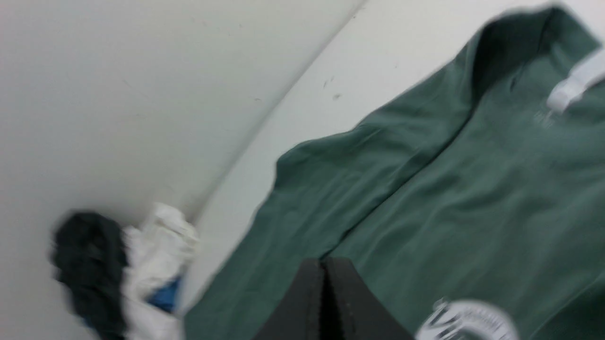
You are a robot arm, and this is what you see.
Tell me the distance from the camera to the spot at pixel (139, 79).
=> 73.2 cm.
depth from camera for the spot at pixel (82, 233)
=> 79.1 cm.
Okay, how far behind the spot at pixel (568, 112) does the spot at pixel (173, 166) sit?
=> 55.4 cm.
Say whether the spot at pixel (486, 156) sits closer to the lens than the spot at pixel (162, 227) does.
=> Yes.
